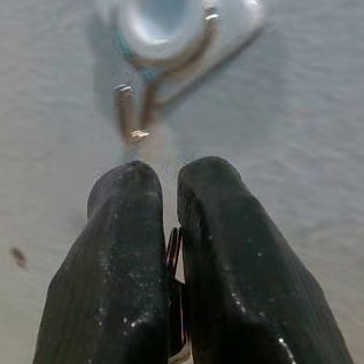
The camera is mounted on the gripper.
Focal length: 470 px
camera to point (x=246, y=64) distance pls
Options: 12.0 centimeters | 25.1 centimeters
12.0 centimeters
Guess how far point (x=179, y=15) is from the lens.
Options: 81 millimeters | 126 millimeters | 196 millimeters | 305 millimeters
126 millimeters
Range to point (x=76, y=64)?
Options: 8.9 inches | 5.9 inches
5.9 inches
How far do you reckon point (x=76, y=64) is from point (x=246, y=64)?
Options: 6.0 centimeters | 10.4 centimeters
6.0 centimeters
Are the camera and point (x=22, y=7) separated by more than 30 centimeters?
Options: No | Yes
No
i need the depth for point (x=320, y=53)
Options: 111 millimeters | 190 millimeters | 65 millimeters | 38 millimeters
111 millimeters
